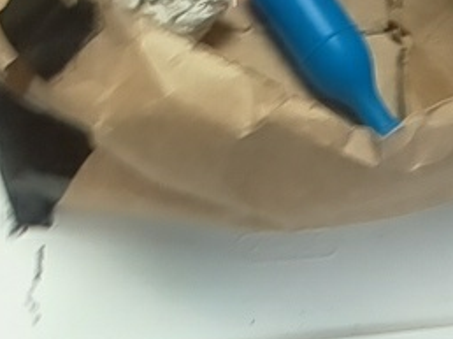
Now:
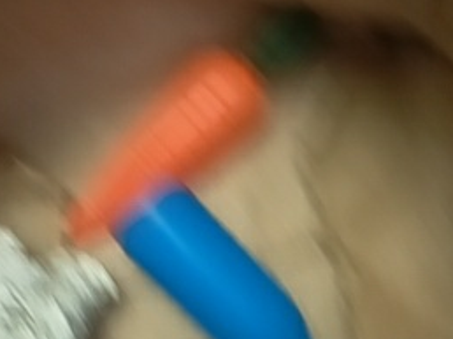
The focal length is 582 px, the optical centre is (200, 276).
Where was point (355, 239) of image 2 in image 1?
[416, 30]
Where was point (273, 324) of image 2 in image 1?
[350, 50]
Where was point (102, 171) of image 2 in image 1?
out of view
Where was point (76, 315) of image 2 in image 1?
[212, 4]
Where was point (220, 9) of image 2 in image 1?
out of view
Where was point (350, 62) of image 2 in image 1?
out of view
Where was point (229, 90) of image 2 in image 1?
out of view
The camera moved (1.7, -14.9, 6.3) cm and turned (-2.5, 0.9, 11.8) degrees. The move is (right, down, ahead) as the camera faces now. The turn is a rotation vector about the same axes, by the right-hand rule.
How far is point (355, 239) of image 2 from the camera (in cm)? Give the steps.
Match in image 1: (416, 30)
Lens distortion: too large to triangulate
Estimated depth ~ 23.5 cm
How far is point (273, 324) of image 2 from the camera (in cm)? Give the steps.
Match in image 1: (350, 50)
Lens distortion: small
Corrected for the turn = (350, 50) rotated by (2.5, -0.9, -11.8) degrees = (290, -4)
Shift in y = -4 - 324 = -328 px
Pixels from centre = -4 - 276 = -280 px
Depth = (focal length * move down - pixels from centre * move ahead) / shift = (582 * (-14.9) - (-280) * 6.3) / (-328) = (-8671.8 - (-1764)) / (-328) = -6907.8 / (-328) = 21.1 cm
